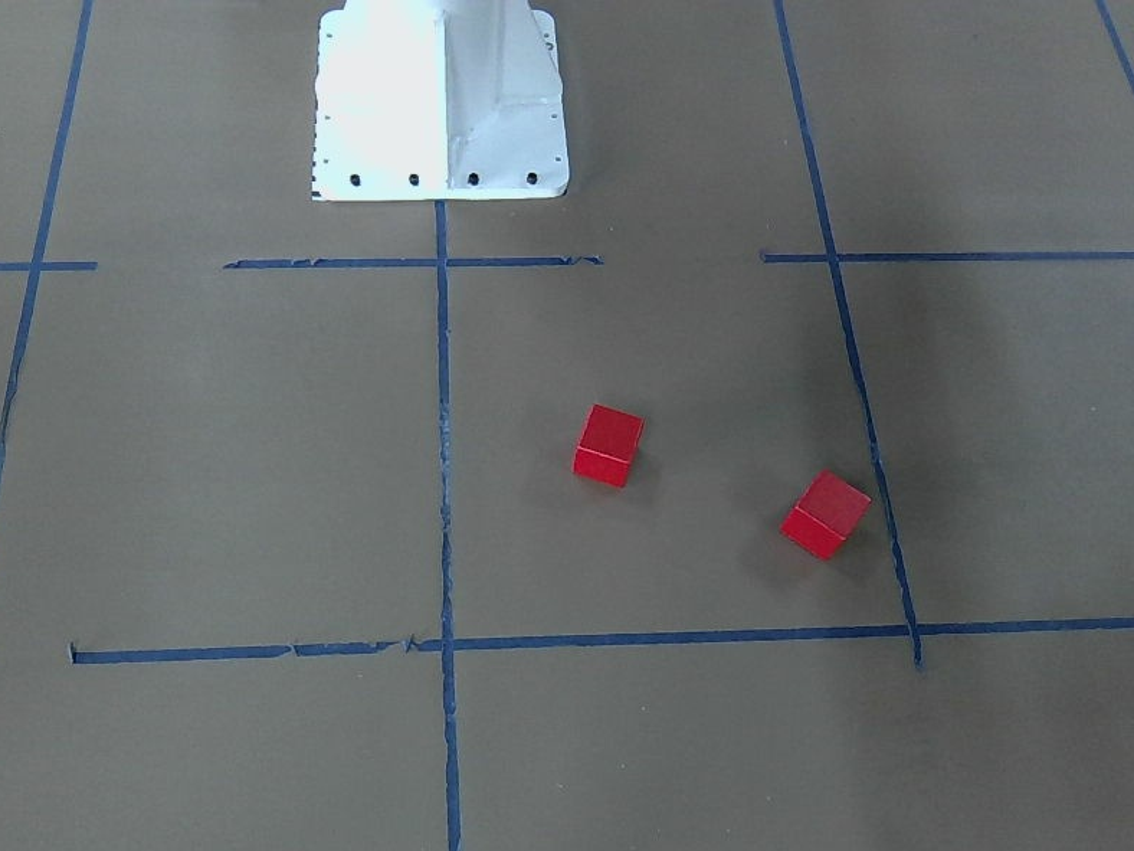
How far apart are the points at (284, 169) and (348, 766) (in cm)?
62.5
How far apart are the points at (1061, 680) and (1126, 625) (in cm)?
8.7
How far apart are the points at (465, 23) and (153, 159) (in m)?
0.356
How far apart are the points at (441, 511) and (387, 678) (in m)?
0.157
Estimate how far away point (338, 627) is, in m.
0.838
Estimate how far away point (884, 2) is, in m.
1.185
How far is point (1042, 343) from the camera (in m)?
0.992
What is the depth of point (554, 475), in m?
0.905
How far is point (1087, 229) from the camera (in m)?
1.058
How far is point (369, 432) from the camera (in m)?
0.918
